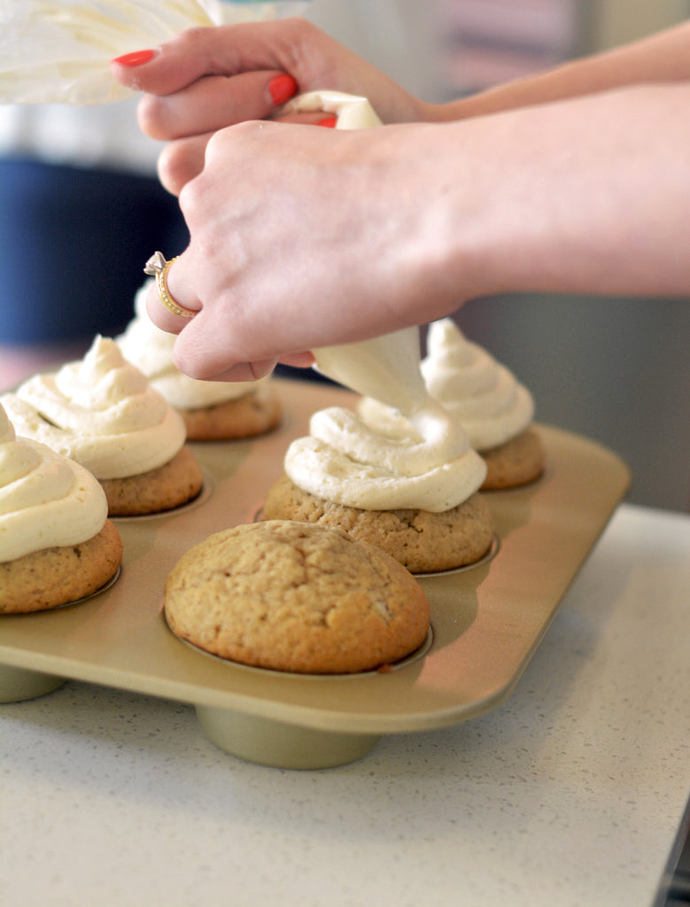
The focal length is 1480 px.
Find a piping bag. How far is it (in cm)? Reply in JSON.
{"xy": [384, 352], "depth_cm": 46.4}
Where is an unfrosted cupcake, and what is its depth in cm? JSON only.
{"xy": [296, 600], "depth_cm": 41.4}
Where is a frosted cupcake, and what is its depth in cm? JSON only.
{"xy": [477, 406], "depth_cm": 57.3}
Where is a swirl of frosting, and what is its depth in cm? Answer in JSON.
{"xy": [381, 466], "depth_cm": 49.0}
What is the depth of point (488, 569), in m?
0.485
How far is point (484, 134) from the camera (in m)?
0.363
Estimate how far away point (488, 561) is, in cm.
49.2
